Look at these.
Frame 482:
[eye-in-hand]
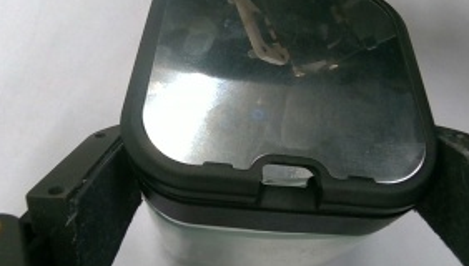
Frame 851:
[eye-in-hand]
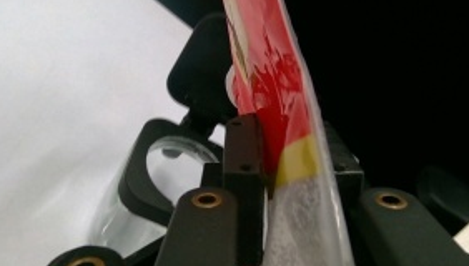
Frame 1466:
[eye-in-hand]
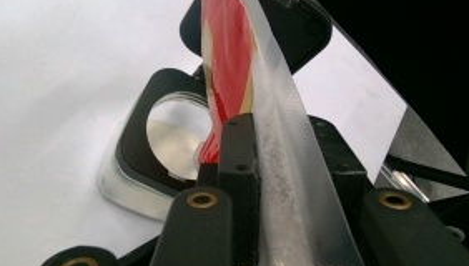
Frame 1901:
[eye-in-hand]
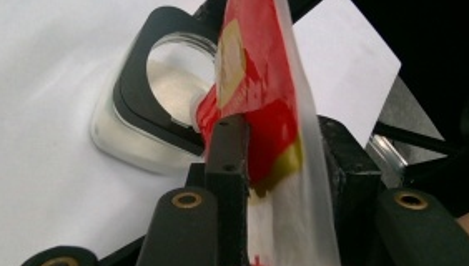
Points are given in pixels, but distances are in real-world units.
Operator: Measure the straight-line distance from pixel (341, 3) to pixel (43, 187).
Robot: Approx. 37.4 centimetres
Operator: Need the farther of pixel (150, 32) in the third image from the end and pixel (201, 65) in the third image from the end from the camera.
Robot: Pixel (150, 32) in the third image from the end
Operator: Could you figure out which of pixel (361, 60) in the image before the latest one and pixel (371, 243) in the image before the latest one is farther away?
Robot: Pixel (361, 60) in the image before the latest one
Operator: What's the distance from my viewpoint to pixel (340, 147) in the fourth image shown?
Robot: Approx. 8.8 centimetres
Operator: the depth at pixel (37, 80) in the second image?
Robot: Approx. 32.0 centimetres
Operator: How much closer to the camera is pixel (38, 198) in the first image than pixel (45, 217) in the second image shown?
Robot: 18.3 centimetres
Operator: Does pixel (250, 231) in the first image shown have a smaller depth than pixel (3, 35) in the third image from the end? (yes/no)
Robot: Yes
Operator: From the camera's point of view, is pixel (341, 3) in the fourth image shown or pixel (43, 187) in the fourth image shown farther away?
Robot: Pixel (341, 3) in the fourth image shown
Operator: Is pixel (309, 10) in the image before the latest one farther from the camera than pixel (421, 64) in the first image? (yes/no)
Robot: No
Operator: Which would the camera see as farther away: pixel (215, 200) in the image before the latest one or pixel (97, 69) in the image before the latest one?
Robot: Pixel (97, 69) in the image before the latest one
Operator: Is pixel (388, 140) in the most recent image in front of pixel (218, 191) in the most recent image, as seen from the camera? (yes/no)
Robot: No
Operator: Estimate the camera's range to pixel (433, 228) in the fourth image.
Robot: Approx. 6.6 centimetres
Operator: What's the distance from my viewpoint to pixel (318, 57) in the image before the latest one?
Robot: Approx. 42.3 centimetres
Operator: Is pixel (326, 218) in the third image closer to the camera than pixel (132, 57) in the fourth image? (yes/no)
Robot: Yes
